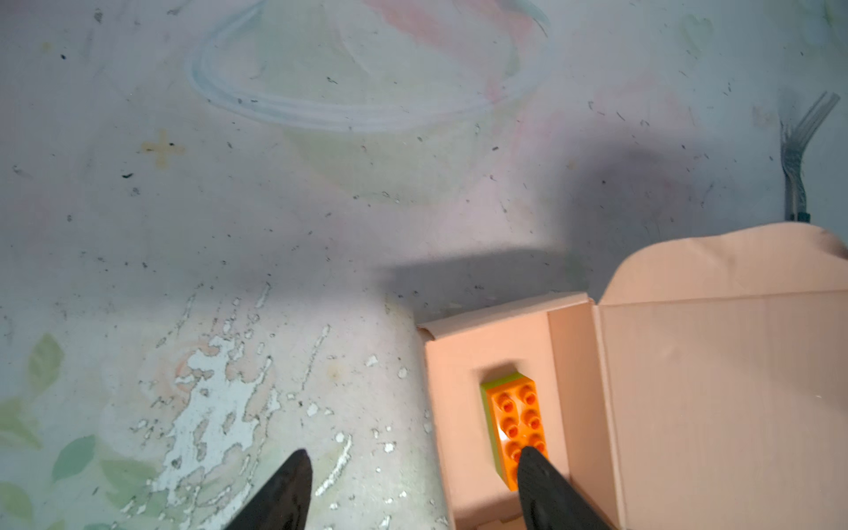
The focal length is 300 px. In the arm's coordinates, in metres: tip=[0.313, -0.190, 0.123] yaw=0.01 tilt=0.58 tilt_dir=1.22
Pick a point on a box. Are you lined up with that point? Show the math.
Box: at (690, 378)
Spot straight below the gripper: (371, 379)
Gap right in the image ≈ 0.157 m
Gap up in the image ≈ 0.011 m
Image right, in the arm's axes = (cos(yaw), sin(yaw)) = (cos(0.01), sin(0.01)) = (1.000, 0.010)
Image up, in the arm's axes = (-sin(yaw), cos(yaw)) = (-0.010, 1.000)
Move = gap right * image right + gap up * image up = 0.157 * (1.000, 0.010) + 0.011 * (-0.010, 1.000) = (0.157, 0.013) m
New position = tip + move = (0.313, -0.190) + (0.157, 0.013) = (0.470, -0.177) m
Length of the move = sqrt(0.157^2 + 0.013^2) = 0.158 m
Lined up (within 0.02 m)? 0.158 >= 0.02, so no
